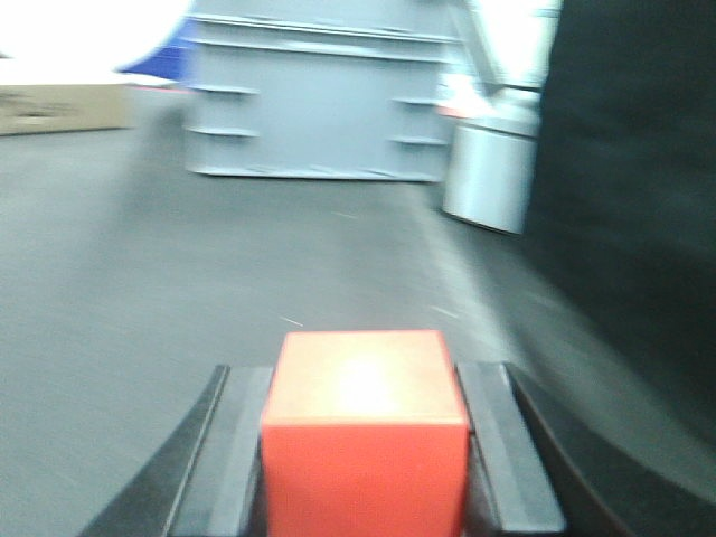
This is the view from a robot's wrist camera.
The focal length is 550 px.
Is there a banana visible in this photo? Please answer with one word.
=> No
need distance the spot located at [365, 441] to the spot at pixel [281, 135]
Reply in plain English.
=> The direct distance between the spot located at [365, 441] and the spot at pixel [281, 135] works out to 784 mm.
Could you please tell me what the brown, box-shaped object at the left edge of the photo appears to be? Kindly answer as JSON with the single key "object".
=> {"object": "cardboard box"}
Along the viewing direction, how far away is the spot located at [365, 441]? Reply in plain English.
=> From the viewpoint of this photo, the spot located at [365, 441] is 87 mm away.
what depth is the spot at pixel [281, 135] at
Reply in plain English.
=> The distance between the lens and the spot at pixel [281, 135] is 835 mm.
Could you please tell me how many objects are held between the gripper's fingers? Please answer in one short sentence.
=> The gripper is holding one object.
